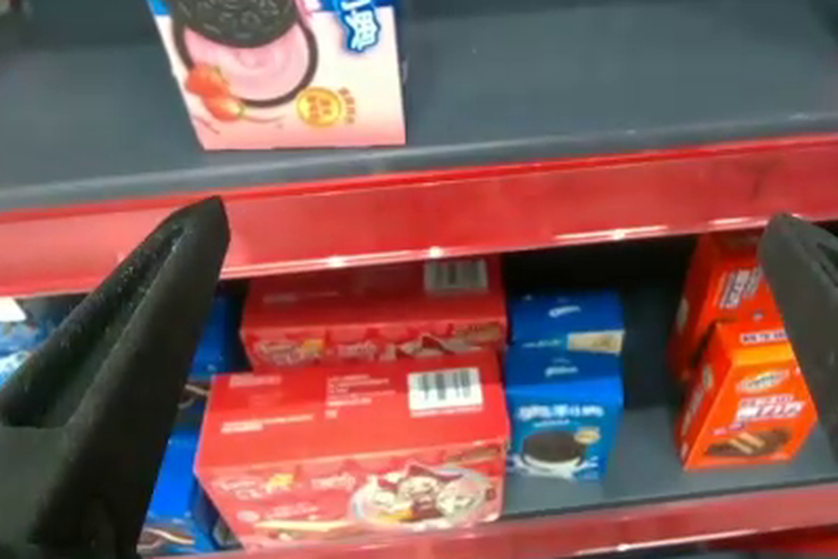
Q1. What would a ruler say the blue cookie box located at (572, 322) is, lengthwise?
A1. 0.098m.

